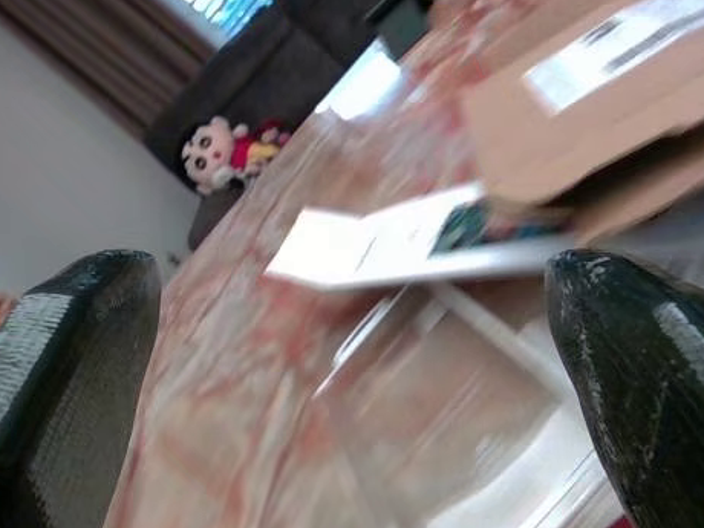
Quick one: how much further out is the spot at [433, 106] than the spot at [331, 449]?
(A) 33.9 centimeters (B) 20.8 centimeters
(B)
Estimate the distance between the camera and the spot at [132, 504].
(A) 19.3 centimeters (B) 11.5 centimeters (C) 54.6 centimeters (D) 32.4 centimeters
(C)
Does the spot at [181, 415] sit beyond the 80 centimeters mark from the camera?
(A) No (B) Yes
(A)
Work out how far the spot at [237, 316] is from the camera's viewpoint.
(A) 121.7 centimeters (B) 63.5 centimeters
(B)
